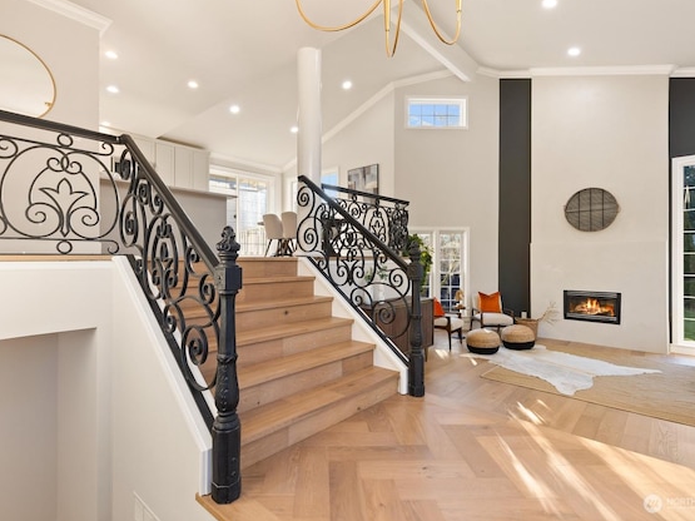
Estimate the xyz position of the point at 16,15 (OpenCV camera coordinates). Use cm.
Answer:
(-272, -201, 293)

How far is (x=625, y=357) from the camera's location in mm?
5941

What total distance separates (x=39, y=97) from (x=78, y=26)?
777 mm

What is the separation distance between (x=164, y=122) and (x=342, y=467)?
6.21 meters

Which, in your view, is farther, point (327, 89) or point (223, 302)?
point (327, 89)

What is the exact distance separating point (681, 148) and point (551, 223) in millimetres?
2179

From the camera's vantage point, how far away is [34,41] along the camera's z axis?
3027 mm

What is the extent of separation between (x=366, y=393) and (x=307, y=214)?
2.06 m

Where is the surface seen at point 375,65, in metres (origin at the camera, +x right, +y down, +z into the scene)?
(0.51, -3.70, 7.01)

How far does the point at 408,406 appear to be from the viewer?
262 centimetres

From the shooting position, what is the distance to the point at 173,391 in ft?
5.74

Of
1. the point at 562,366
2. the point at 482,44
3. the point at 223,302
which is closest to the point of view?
the point at 223,302

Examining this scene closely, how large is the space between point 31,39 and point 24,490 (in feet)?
11.8

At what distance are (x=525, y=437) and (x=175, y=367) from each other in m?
2.00

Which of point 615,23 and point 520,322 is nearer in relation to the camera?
point 615,23

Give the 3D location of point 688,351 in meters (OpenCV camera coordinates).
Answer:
(5.47, 1.46, 6.14)

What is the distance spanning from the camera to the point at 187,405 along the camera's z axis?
5.62 feet

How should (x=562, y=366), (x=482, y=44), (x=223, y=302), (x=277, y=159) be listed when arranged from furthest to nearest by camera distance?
(x=277, y=159)
(x=482, y=44)
(x=562, y=366)
(x=223, y=302)

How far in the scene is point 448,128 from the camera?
7.54m

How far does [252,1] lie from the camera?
10.9 feet

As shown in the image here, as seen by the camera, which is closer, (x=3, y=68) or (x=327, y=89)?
(x=3, y=68)

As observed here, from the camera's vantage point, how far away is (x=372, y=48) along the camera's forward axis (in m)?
6.51

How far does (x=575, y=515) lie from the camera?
1584 mm
